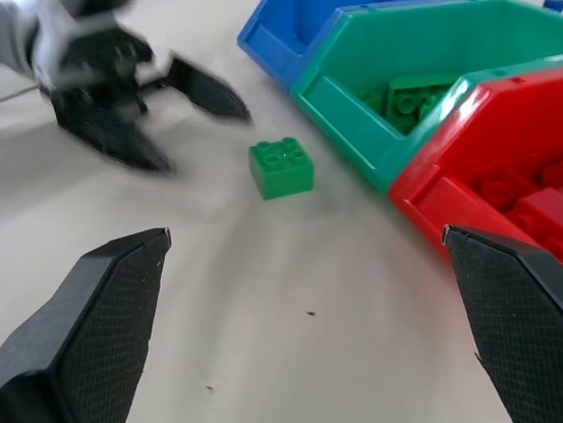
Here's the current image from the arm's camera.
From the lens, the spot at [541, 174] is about 220mm away.
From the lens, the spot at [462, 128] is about 185mm away.
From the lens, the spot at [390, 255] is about 208mm away.
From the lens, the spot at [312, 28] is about 388mm away.
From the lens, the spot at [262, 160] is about 240mm away.
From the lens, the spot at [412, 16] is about 282mm away.
